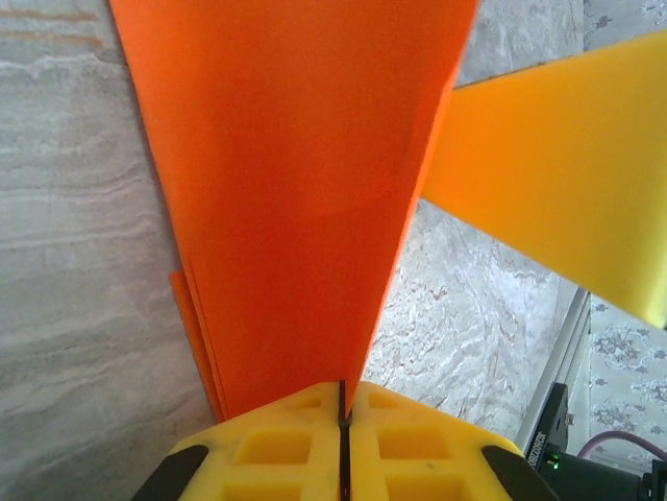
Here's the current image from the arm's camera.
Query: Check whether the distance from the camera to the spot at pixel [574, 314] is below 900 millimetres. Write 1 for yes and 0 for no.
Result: 1
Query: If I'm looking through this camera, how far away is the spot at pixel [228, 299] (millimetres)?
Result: 83 millimetres
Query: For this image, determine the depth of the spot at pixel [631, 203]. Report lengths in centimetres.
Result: 4.7 centimetres
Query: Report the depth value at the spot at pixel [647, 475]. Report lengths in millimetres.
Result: 283 millimetres
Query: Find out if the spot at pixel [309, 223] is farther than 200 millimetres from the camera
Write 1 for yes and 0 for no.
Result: 0
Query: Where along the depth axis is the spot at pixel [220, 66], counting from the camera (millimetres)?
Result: 74 millimetres
